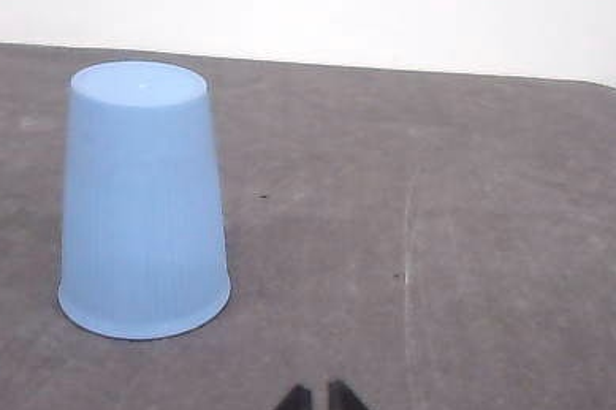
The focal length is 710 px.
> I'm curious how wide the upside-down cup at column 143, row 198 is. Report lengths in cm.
The upside-down cup at column 143, row 198 measures 6.8 cm across.
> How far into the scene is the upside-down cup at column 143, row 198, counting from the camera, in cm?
The camera is separated from the upside-down cup at column 143, row 198 by 30.0 cm.
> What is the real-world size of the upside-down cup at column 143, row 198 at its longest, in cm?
The span of the upside-down cup at column 143, row 198 along its longest direction is 12.5 cm.
